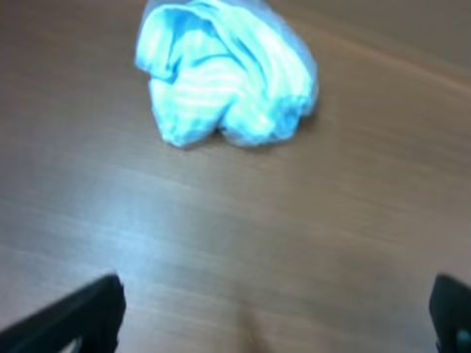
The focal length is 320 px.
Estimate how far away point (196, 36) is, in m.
0.240
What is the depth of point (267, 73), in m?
0.224
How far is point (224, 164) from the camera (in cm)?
24.8
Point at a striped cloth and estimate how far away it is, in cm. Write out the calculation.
Position in the image: (224, 57)
Opposite edges: (150, 74), (315, 71)
Span in the image = √((315 − 150)² + (74 − 71)²) = 165 px
Actual span ≈ 12.5 cm
Distance from the camera = focal length × actual span / span in the image = 320 × 12.5 / 165 = 24.2 cm
